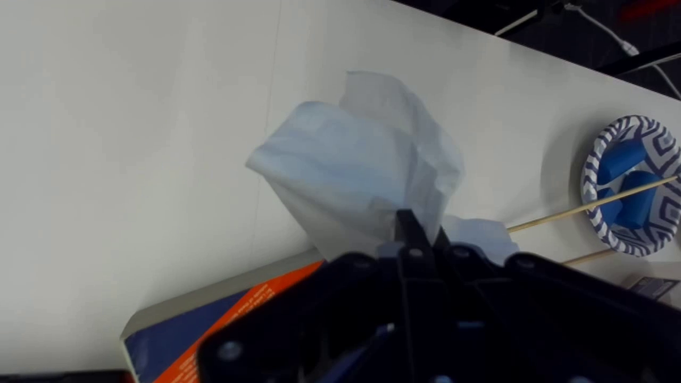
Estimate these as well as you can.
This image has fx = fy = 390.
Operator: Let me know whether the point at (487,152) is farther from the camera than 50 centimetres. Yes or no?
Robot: no
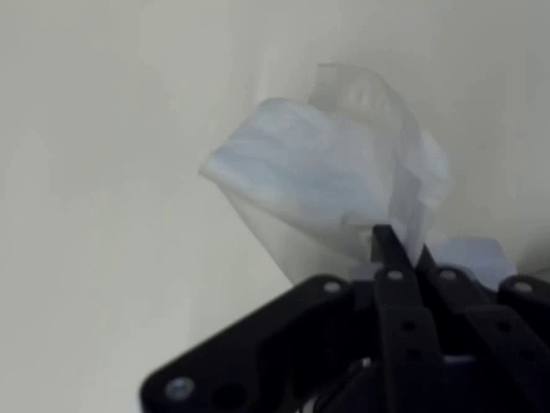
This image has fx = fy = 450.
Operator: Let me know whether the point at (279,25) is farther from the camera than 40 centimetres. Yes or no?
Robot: no
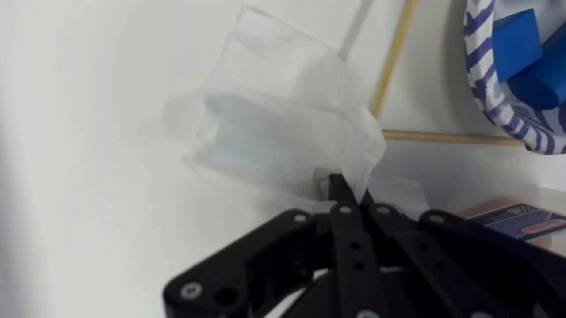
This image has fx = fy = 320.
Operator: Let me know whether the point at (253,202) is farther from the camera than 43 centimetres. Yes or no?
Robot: no
